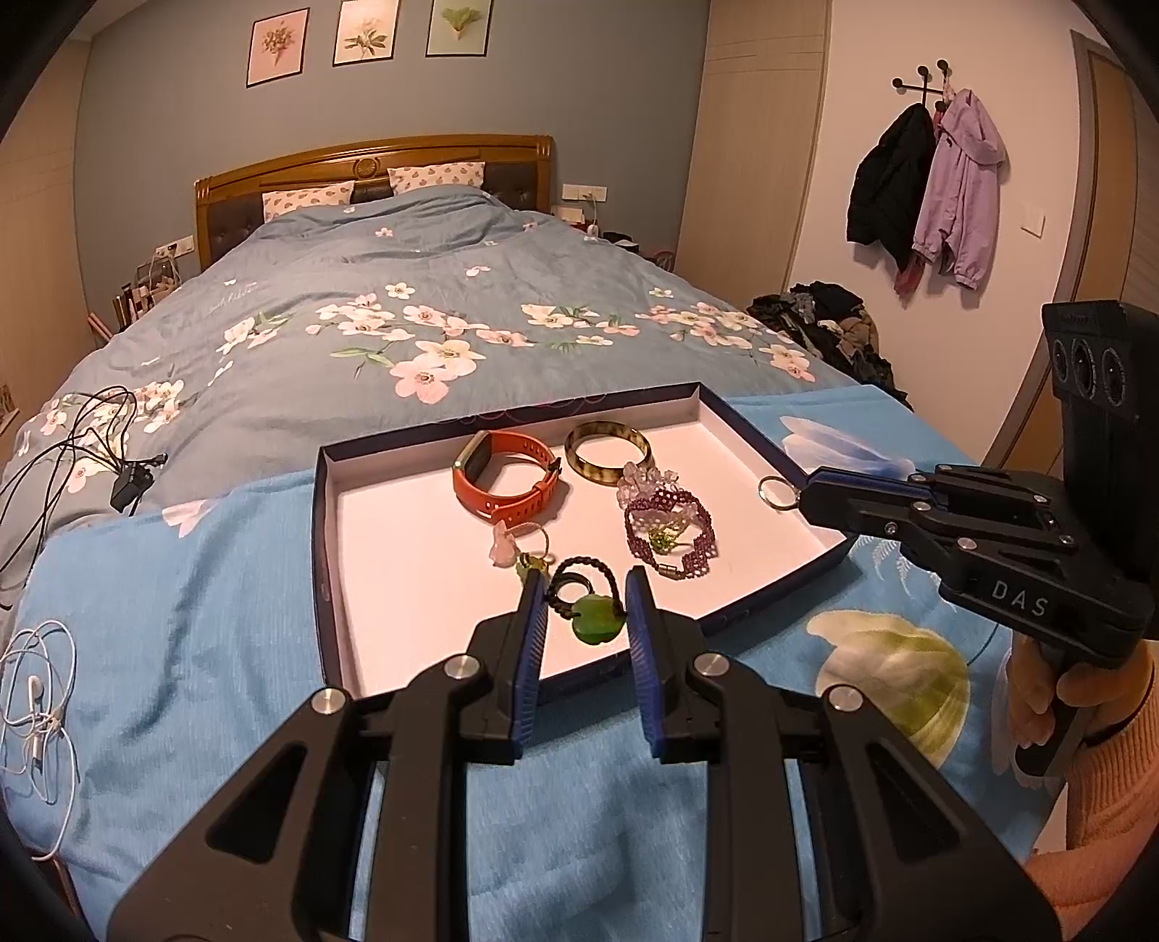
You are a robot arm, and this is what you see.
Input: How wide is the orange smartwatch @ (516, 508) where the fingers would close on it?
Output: I'd say 6cm.
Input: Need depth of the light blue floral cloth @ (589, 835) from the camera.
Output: Around 13cm.
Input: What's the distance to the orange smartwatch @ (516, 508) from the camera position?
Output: Maybe 25cm.
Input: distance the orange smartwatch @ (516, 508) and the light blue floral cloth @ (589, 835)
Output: 17cm or so.
